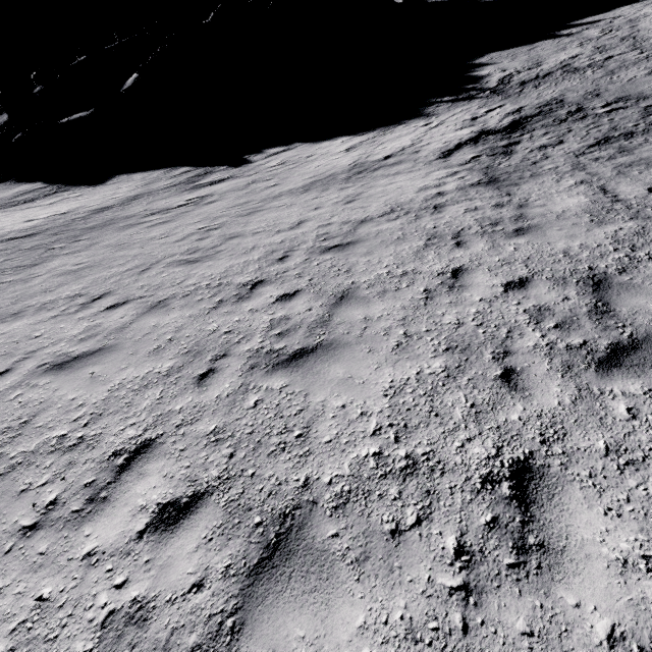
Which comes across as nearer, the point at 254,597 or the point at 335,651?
the point at 335,651

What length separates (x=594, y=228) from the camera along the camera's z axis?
22.2ft

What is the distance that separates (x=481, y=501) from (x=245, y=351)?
147 inches

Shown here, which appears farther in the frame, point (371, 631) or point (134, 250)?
point (134, 250)

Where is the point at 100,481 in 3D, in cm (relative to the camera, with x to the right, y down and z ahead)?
(-252, 174, 365)

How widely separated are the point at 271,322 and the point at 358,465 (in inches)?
125

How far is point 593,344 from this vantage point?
4164mm

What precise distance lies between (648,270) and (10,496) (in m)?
9.36

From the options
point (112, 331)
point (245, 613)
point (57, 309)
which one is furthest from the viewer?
point (57, 309)

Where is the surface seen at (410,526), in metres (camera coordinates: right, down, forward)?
(0.72, 1.71, 2.78)

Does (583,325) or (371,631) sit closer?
(371,631)

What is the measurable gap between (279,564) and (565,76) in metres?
27.8

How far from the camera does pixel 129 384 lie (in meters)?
4.99

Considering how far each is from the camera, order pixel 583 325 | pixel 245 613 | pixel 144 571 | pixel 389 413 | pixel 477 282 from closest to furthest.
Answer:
pixel 245 613, pixel 144 571, pixel 389 413, pixel 583 325, pixel 477 282

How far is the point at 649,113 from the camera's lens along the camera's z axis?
12.6 m

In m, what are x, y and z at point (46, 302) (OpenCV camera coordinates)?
(-7.16, -0.61, 8.35)

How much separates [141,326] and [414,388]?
5.38m

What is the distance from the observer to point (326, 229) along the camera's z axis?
9.41 meters

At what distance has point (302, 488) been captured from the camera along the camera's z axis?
10.5 feet

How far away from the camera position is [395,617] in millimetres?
2314

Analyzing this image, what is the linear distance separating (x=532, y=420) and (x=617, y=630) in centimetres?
167

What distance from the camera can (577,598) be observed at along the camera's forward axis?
2.25m

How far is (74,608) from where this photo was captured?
8.76 ft
